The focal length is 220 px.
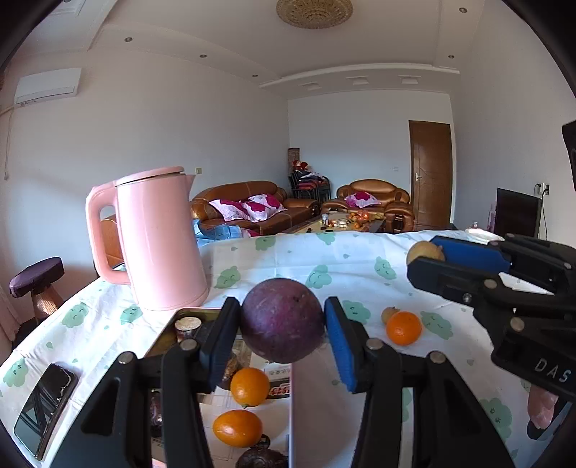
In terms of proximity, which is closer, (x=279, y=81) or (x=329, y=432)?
(x=329, y=432)

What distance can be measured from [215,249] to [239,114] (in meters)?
3.535

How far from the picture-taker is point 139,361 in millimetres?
65

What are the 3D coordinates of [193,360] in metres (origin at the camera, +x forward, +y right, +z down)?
(0.070, -0.033, 0.043)

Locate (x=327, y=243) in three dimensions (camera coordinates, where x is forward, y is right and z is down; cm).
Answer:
(46.3, 9.7, -0.7)

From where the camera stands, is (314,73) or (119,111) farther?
(314,73)

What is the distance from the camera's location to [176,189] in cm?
29.0

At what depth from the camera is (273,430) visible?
141 mm

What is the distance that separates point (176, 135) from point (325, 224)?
7.017ft

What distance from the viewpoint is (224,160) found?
3.074 m

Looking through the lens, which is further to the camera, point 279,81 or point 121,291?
point 279,81

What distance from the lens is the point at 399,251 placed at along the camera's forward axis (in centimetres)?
44.0

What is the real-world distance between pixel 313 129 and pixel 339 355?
191.60 inches

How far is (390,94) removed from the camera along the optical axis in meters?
3.190

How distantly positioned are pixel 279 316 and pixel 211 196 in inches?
110.03

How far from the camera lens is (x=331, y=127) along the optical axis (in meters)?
3.991

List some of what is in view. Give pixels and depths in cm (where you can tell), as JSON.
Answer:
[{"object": "small yellow fruit", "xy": [389, 313]}, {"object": "purple passion fruit", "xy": [282, 320], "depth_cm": 9.9}, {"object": "phone", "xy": [43, 410]}, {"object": "dark fruit", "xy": [261, 458]}, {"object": "pink kettle", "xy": [158, 238], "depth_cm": 28.2}, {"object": "rectangular tray", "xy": [169, 328], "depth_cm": 22.4}]

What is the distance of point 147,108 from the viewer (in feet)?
6.084
